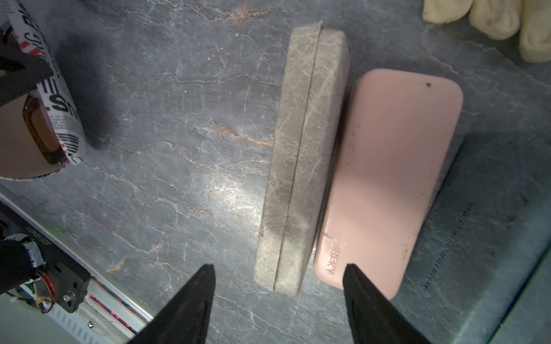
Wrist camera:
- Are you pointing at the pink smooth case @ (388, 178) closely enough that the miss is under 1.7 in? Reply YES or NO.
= NO
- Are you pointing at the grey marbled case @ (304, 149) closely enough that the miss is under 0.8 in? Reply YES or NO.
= NO
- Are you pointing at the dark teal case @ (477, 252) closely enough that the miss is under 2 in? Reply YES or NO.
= NO
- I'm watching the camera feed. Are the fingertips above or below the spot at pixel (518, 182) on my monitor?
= below
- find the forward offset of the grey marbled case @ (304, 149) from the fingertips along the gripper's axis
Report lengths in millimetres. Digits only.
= 44
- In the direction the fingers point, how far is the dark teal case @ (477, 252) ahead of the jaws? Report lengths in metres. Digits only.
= 0.021
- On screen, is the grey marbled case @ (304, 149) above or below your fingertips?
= above
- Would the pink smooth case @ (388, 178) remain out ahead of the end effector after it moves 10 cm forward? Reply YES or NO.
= NO
